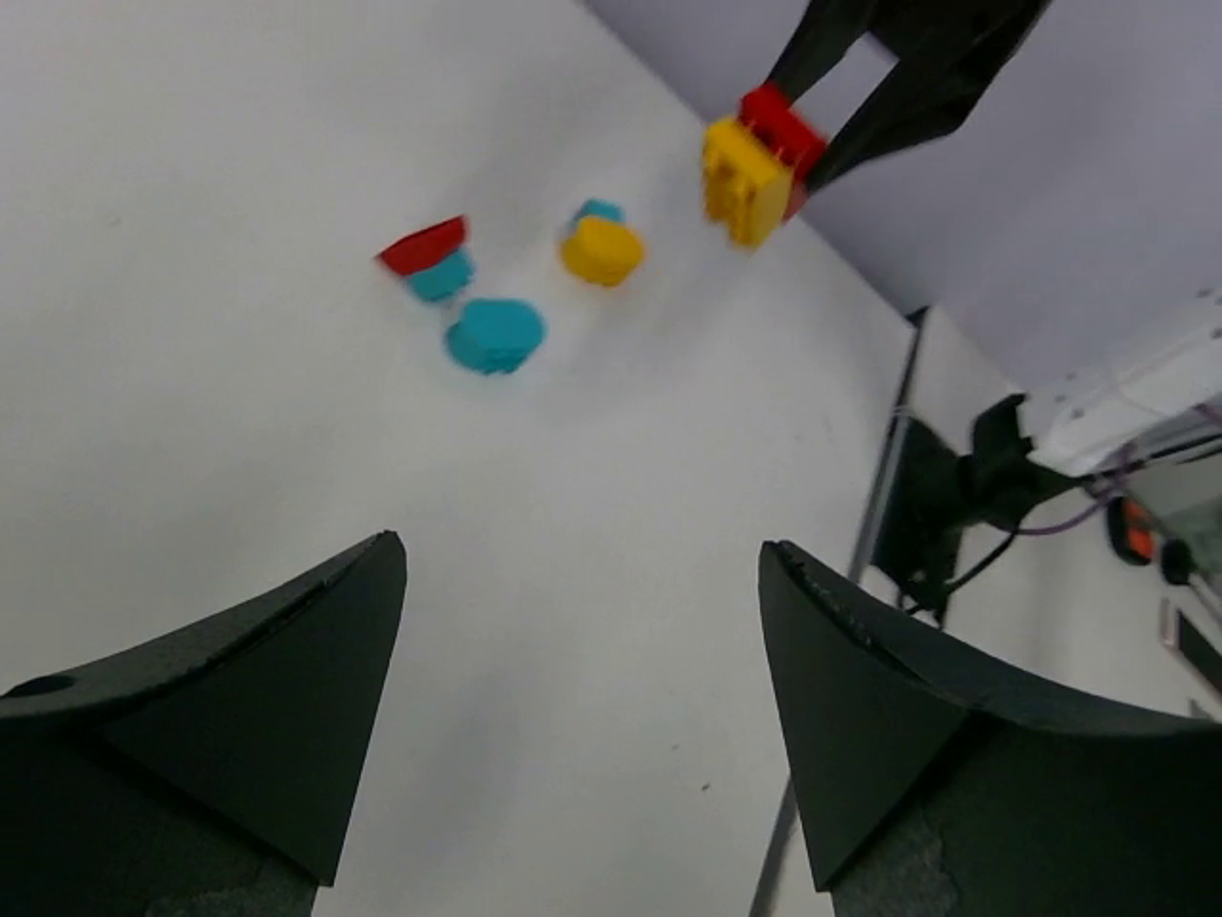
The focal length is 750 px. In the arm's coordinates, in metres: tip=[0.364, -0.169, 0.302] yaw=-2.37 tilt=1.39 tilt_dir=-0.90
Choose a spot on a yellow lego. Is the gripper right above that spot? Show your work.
Yellow lego: at (749, 182)
Going straight down, the gripper lands at: (317, 729)
Offset right in the image: about 0.081 m
Offset up in the image: about 0.176 m
Image right, in the arm's axes = (cos(yaw), sin(yaw)) = (cos(-2.37), sin(-2.37)) = (-0.717, -0.697)
Image up, in the arm's axes = (-sin(yaw), cos(yaw)) = (0.697, -0.717)
Move = offset right * image right + offset up * image up = 0.081 * (-0.717, -0.697) + 0.176 * (0.697, -0.717) = (0.065, -0.183) m
New position = tip + move = (0.364, -0.169) + (0.065, -0.183) = (0.429, -0.352) m
Distance to move = sqrt(0.065^2 + (-0.183)^2) = 0.194 m
Lined up (within 0.02 m)? 0.194 >= 0.02, so no
